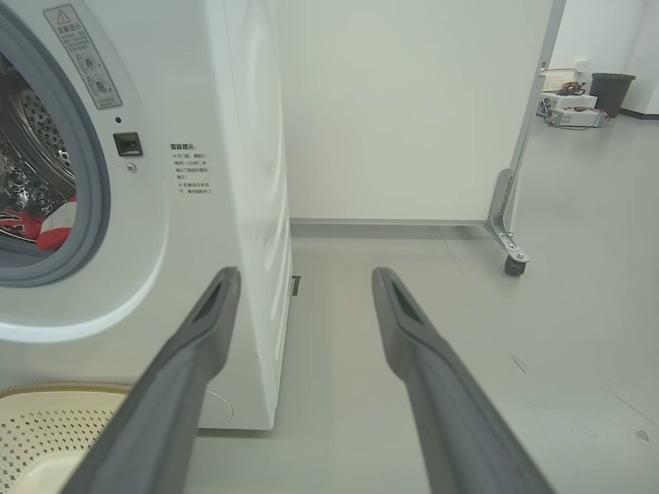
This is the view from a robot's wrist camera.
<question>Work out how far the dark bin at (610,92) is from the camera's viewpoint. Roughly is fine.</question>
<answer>Close to 2956 mm.</answer>
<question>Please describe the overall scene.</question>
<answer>The image shows an indoor space with a smooth, light gray floor, viewed from between two gray gripper fingers. A front-loading appliance with a round opening stands on the left, and a large white panel on a wheeled metal frame occupies the center. Further back on the right, a dark bin and some stacked equipment rest near a white wall.</answer>
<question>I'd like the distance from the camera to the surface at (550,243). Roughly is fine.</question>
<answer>Roughly 1082 mm from the viewpoint.</answer>
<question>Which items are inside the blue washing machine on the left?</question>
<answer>The washing machine is white rather than blue, and it contains red and white fabric items.</answer>
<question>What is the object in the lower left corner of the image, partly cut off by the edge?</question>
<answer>It is a cream-colored plastic basket with small holes in it.</answer>
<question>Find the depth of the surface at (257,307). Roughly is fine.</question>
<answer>It's about 395 mm away.</answer>
